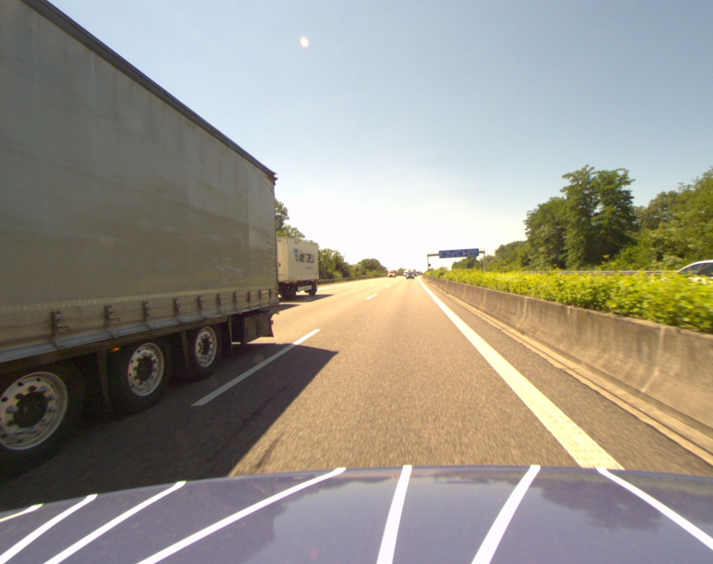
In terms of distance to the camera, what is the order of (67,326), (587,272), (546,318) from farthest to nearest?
(587,272), (546,318), (67,326)

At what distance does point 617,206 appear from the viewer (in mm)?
48129

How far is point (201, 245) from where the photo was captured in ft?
19.4

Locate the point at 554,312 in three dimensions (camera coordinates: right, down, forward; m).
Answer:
(3.84, 0.60, 6.87)

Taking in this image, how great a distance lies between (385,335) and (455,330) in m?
1.95

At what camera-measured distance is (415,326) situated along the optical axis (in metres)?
11.3

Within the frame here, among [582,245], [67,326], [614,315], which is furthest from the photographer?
[582,245]

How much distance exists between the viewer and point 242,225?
23.7 feet

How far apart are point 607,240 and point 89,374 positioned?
6460 centimetres

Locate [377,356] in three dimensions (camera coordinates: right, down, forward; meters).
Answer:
(0.45, 1.47, 7.53)

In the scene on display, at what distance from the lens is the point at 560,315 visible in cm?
651

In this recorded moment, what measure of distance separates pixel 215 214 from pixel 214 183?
1.61ft

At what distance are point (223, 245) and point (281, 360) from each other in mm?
2487

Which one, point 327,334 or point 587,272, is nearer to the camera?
point 327,334

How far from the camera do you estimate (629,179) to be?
48.1 metres

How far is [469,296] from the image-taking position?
17307 mm

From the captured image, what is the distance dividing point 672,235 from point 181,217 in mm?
46194

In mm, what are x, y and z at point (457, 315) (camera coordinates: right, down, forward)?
(3753, 1239, 13503)

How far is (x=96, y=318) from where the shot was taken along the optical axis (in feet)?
13.2

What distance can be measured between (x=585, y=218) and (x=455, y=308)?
4495cm

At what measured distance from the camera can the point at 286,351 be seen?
851 centimetres

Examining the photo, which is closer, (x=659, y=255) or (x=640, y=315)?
(x=640, y=315)
